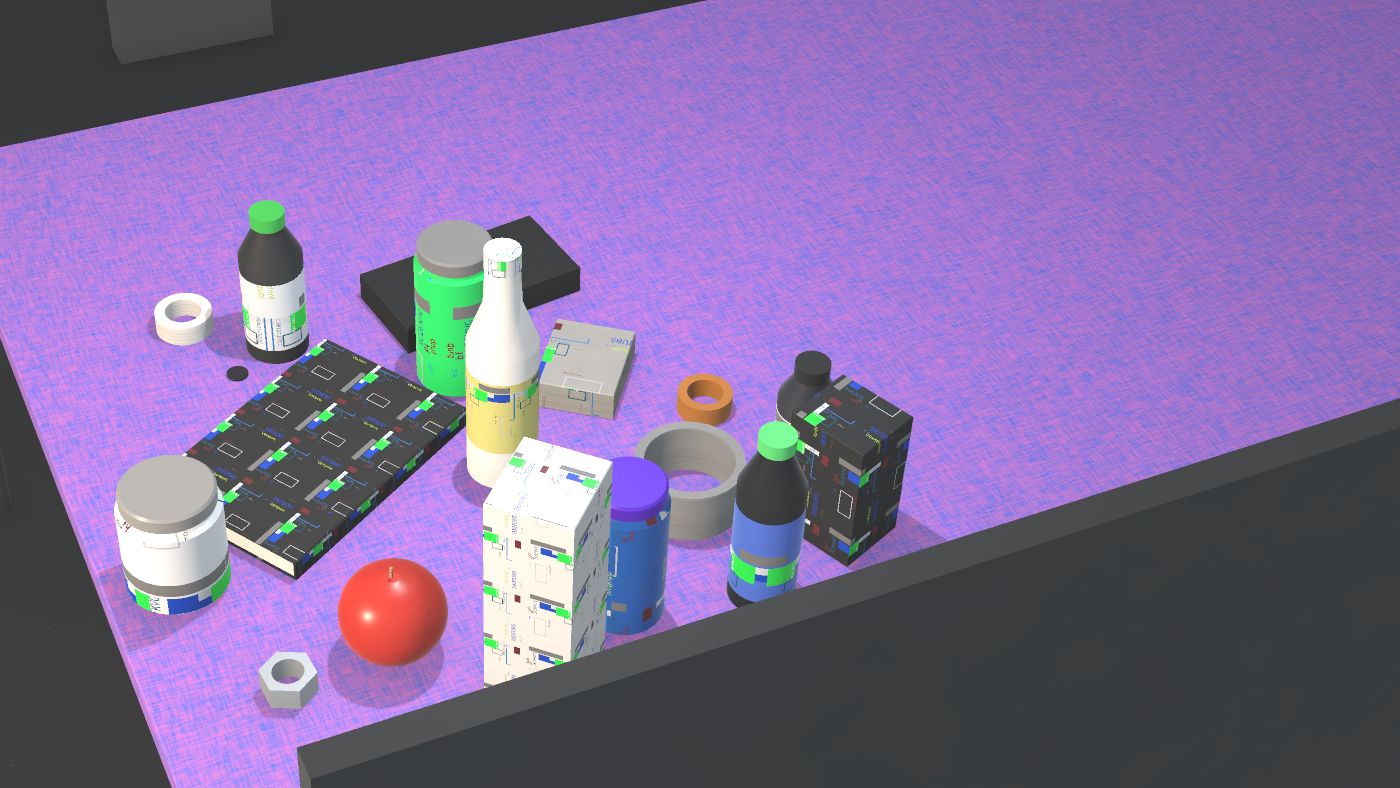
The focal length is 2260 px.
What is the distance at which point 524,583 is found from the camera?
162.2cm

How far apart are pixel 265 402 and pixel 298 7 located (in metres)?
1.831

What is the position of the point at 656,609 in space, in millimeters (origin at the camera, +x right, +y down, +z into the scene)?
(-34, 169, 1771)

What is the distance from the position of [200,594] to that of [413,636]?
0.184m

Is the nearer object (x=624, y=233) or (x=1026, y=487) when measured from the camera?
(x=1026, y=487)

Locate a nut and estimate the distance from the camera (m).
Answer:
(290,691), 1.691 m

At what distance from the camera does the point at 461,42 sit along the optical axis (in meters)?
3.579

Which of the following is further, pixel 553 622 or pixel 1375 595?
pixel 553 622

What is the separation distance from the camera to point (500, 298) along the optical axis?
177.5 cm

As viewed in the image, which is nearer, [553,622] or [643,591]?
[553,622]

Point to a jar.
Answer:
(447, 301)

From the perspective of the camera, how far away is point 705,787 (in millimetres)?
1180

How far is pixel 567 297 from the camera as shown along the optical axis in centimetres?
208.6

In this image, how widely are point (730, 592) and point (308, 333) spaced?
473mm

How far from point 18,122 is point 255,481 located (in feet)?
5.561

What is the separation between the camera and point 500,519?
1587 mm

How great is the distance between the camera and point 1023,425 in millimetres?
1992

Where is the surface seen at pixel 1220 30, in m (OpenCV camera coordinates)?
(0.575, -0.401, 2.497)

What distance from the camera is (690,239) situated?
2.162 meters
